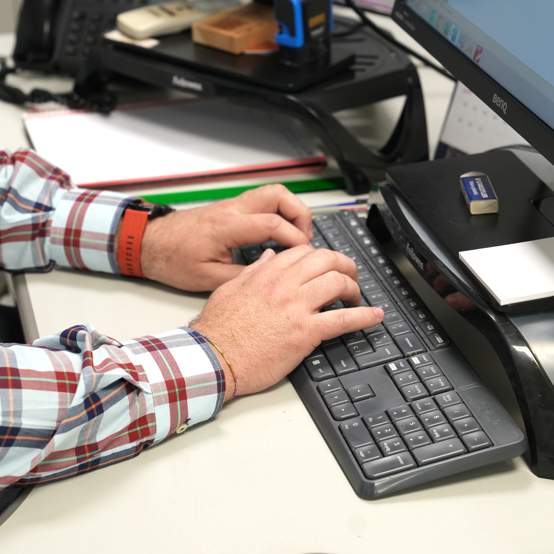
Q: Which is farther from the spot the photo was taken from, the wooden block at column 236, row 27 or the smartwatch at column 136, row 234?
A: The wooden block sits farther back.
Q: Which is farther from the spot the photo was taken from, the black computer keyboard at column 396, row 383 or the fellowes monitor stand at column 288, row 90?
A: The fellowes monitor stand sits farther back.
Q: Which is farther from the spot the photo was taken from, point column 112, row 138 or point column 252, row 449?
A: Point column 112, row 138 sits farther back.
Q: Which is farther from the spot the photo was taken from, the white notepad at column 169, row 142 or point column 539, row 176?
A: The white notepad at column 169, row 142 sits farther back.
Q: The black computer keyboard at column 396, row 383 to the wooden block at column 236, row 27, how far? No need to be exact.
A: Somewhere around 52 centimeters.
Q: quick q: point column 149, row 186 under 67 centimeters from the cam?
A: no
